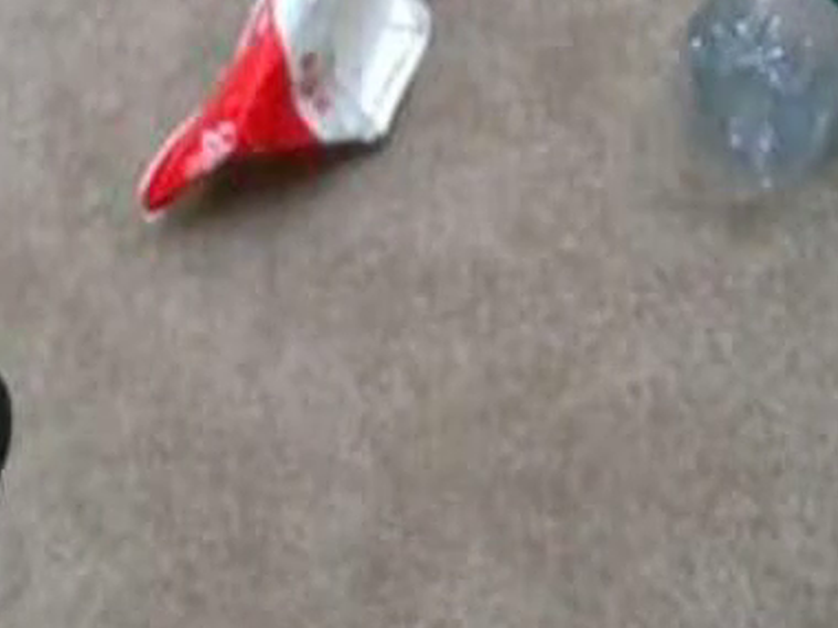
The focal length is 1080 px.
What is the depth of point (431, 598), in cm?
34.8
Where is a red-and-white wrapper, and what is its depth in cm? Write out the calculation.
Position in the image: (336, 34)
Endpoints: (245, 27), (394, 111)
Size in the image = sqrt((394 - 245)**2 + (111 - 27)**2) = 171 px
Real size ~ 7.0 cm
Distance from the camera = focal length * real size / size in the image = 1080 * 7.0 / 171 = 44.2 cm
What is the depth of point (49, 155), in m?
0.519
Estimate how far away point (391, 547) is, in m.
0.361
